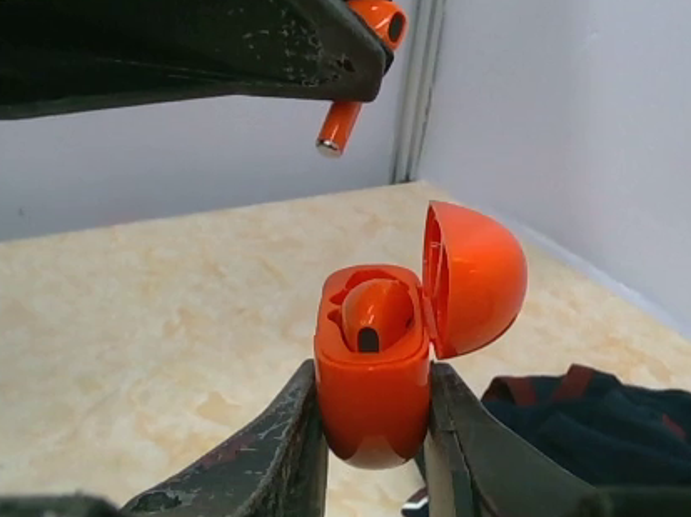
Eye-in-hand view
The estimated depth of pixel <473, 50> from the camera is 86.7 cm.
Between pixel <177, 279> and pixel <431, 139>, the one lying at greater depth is pixel <431, 139>.
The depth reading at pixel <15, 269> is 64.0 cm.
